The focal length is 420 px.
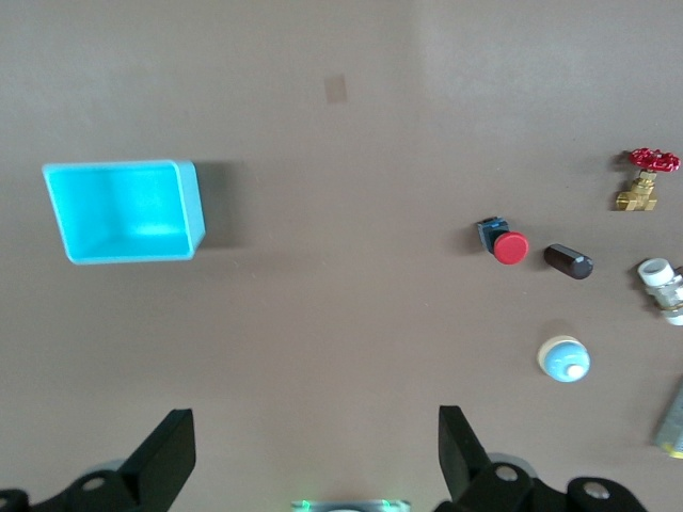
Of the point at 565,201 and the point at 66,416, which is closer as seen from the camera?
the point at 565,201

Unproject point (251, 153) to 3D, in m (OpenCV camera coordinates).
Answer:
(-0.112, -0.129, 0.497)

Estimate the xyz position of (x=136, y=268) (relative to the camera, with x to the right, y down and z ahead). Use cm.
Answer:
(-27.7, 1.0, 54.6)

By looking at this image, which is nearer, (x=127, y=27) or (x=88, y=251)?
(x=127, y=27)

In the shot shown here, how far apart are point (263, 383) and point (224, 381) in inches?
2.22

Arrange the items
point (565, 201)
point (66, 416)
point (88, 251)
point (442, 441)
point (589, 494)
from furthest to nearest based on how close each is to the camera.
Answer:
point (66, 416) > point (565, 201) > point (88, 251) > point (442, 441) > point (589, 494)

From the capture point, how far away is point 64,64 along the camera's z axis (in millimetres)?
462

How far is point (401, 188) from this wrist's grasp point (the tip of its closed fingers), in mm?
387

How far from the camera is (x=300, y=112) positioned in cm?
48.1

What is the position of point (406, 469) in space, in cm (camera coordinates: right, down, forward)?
(9.9, 33.8, 66.5)

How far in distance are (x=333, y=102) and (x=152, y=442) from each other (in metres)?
0.43

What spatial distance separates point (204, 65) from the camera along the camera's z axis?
0.46 m

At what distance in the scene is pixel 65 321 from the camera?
22.50 inches

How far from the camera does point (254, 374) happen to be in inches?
23.72

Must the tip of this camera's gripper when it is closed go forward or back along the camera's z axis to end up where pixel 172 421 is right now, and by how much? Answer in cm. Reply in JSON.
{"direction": "back", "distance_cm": 2.6}

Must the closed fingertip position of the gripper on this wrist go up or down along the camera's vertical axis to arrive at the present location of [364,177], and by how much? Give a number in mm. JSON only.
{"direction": "up", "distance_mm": 164}

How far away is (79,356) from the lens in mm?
591

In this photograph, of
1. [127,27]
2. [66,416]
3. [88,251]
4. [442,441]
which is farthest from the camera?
[66,416]

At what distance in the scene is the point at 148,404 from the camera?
620 mm

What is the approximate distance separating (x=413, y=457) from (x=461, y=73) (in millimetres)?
560

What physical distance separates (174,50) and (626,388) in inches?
30.04

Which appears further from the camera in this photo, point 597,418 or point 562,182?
point 597,418

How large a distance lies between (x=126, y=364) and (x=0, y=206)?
0.26 metres

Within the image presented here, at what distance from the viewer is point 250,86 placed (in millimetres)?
472

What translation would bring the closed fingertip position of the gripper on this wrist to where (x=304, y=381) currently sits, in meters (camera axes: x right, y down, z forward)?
(-0.049, 0.115, 0.442)

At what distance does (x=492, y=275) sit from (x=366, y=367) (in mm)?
219

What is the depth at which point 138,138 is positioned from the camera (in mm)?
490
